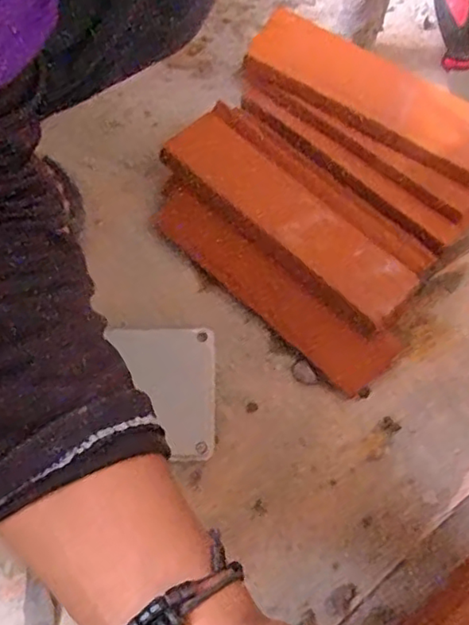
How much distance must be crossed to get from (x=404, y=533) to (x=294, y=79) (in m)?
0.395

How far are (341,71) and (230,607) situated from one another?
47.3 centimetres

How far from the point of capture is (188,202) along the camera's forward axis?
52.2 cm

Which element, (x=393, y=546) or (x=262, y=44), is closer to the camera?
(x=393, y=546)

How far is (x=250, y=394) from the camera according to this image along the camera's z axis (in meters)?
0.516

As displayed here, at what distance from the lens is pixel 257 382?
518 millimetres

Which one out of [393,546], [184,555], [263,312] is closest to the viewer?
[184,555]

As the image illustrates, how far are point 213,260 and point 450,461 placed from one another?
0.260m

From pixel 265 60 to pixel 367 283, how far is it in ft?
0.741

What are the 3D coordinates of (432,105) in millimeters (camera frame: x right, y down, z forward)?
(168, -175, 532)

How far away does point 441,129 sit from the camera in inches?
20.46

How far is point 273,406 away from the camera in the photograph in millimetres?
511

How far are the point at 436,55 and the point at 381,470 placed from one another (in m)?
0.431

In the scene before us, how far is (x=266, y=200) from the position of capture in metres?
0.507

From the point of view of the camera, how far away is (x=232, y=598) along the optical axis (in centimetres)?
19.0

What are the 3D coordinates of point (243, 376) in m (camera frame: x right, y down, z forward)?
(0.008, 0.056, 0.521)

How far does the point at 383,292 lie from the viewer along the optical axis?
18.76 inches

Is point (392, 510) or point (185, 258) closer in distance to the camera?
point (392, 510)

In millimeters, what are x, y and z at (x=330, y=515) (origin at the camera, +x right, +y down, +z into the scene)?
(77, 164, 477)

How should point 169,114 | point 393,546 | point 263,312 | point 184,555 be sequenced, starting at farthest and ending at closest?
point 169,114 > point 263,312 > point 393,546 > point 184,555

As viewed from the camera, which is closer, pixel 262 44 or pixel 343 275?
pixel 343 275

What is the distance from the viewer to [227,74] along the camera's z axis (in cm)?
62.6

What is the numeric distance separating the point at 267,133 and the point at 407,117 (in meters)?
0.119
